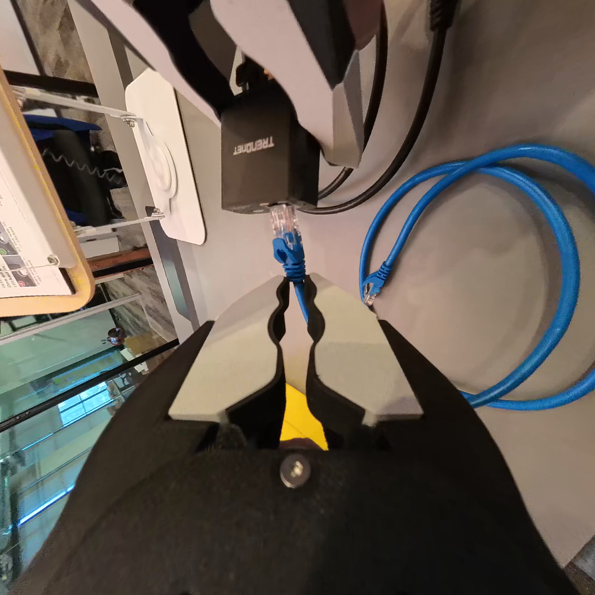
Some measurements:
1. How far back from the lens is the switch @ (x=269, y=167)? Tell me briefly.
The switch @ (x=269, y=167) is at a depth of 112 mm.
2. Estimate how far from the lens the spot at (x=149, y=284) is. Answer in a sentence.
The camera is separated from the spot at (x=149, y=284) by 3312 mm.
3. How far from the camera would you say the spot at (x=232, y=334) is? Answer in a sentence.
The camera is separated from the spot at (x=232, y=334) by 87 mm.
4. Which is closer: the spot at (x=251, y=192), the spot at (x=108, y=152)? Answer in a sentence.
Comparing the spot at (x=251, y=192) and the spot at (x=108, y=152), the smaller distance from the camera belongs to the spot at (x=251, y=192).
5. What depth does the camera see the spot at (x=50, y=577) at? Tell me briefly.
The depth of the spot at (x=50, y=577) is 40 mm.
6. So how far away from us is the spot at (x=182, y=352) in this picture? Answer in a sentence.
The distance from the camera to the spot at (x=182, y=352) comes out to 80 mm.
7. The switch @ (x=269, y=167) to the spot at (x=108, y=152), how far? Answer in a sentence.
Measured point to point, the switch @ (x=269, y=167) and the spot at (x=108, y=152) are 2103 mm apart.
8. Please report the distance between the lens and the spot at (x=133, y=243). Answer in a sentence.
The z-distance from the camera to the spot at (x=133, y=243) is 3099 mm.
